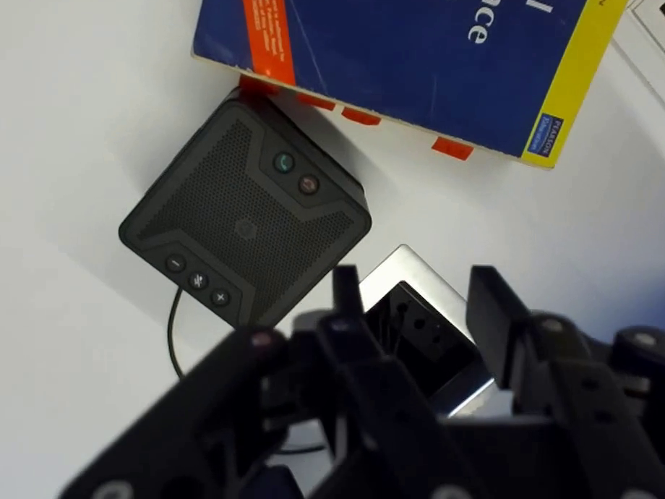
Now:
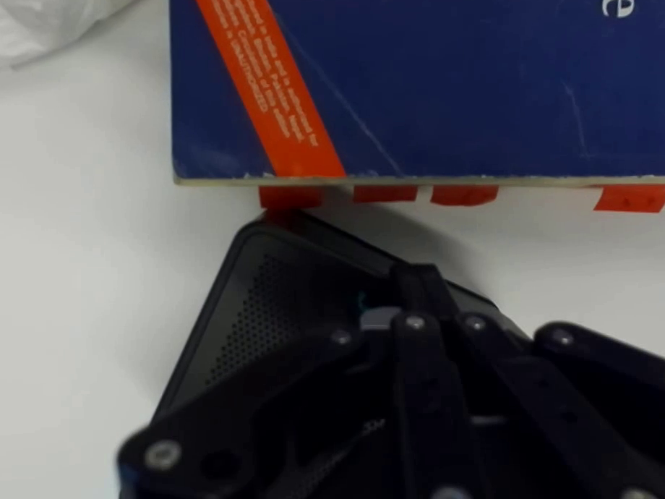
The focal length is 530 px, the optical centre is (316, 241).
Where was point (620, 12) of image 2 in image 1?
[477, 40]
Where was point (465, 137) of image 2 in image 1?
[369, 84]
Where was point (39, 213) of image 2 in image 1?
[82, 38]
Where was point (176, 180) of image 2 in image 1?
[192, 54]
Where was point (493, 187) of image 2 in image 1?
[378, 118]
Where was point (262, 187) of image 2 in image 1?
[243, 74]
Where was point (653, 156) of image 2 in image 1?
[466, 128]
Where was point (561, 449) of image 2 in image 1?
on the gripper
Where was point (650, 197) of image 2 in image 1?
[461, 150]
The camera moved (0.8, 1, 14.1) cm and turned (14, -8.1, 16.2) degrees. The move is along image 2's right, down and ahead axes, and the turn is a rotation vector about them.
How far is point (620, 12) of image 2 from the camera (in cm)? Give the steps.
Same point in image 1: (477, 40)
Lens distortion: small
Without the rotation = (477, 40) rotated by (-14, 8.1, -16.2) degrees = (503, 126)
Parallax in x = 503 - 620 = -117 px
Pixels from centre = 503 - 316 = 187 px
Depth = (focal length × move right - pixels from centre × move ahead) / parallax = (530 × 0.8 - 187 × 14.1) / (-117) = (424 - 2636.7) / (-117) = -2212.7 / (-117) = 18.9 cm
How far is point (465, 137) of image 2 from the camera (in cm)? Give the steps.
Same point in image 1: (369, 84)
Lens distortion: small
Without the rotation = (369, 84) rotated by (-14, 8.1, -16.2) degrees = (414, 196)
Parallax in y = 196 - 137 = 59 px
Pixels from centre = 196 - 241 = -45 px
Depth = (focal length × move down - pixels from centre × move ahead) / parallax = (530 × 1 - (-45) × 14.1) / 59 = (530 - (-634.5)) / 59 = 1164.5 / 59 = 19.7 cm
